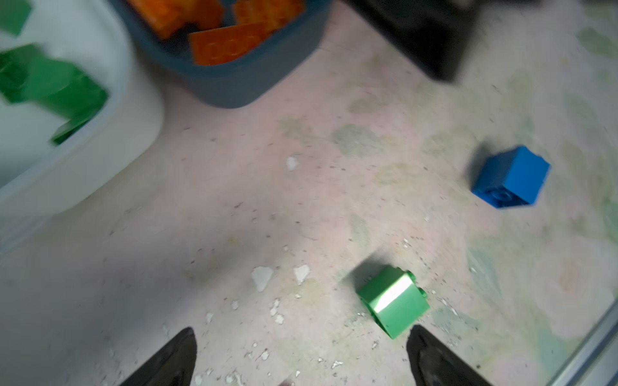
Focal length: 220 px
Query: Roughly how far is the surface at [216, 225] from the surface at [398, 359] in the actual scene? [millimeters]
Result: 199 millimetres
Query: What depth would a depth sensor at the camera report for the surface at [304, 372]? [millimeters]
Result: 189 millimetres
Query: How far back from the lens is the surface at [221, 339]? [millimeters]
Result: 186 millimetres
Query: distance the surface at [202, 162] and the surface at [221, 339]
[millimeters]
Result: 144 millimetres
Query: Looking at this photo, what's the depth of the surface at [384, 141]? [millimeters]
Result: 210 millimetres
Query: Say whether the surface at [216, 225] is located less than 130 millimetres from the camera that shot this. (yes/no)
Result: No
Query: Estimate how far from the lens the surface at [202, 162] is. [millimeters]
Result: 195 millimetres
